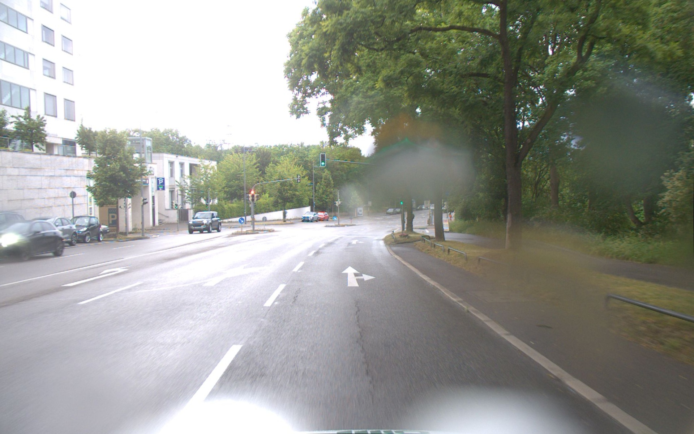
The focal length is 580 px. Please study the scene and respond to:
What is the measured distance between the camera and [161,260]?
20.3 metres

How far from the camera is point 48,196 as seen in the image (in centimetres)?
4358

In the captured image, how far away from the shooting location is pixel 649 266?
15611 mm

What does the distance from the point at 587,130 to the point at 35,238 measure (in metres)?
22.6

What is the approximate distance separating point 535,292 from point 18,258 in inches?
726

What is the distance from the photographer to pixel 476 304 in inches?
392

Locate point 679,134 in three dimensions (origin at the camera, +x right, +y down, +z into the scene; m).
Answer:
(11.67, -2.70, 20.84)

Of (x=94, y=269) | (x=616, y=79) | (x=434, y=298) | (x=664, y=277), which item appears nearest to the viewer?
(x=434, y=298)

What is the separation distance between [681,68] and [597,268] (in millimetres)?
9092

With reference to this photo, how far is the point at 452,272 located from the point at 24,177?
116 ft

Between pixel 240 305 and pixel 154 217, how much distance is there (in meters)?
63.3

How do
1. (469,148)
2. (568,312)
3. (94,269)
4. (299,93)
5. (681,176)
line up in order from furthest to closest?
1. (469,148)
2. (299,93)
3. (94,269)
4. (681,176)
5. (568,312)

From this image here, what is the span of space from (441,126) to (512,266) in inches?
536

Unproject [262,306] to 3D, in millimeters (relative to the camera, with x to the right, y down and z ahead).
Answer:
(-1543, 1513, 9941)

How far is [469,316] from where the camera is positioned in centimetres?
889

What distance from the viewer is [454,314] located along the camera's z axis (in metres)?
9.19

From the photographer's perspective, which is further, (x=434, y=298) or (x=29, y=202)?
(x=29, y=202)

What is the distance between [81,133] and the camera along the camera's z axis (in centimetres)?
6044

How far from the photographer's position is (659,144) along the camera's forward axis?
21.3 metres

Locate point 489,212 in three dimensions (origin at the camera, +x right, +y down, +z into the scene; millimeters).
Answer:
(8871, -63, 37679)

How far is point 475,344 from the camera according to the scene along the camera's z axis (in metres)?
7.05

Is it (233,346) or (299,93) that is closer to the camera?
(233,346)
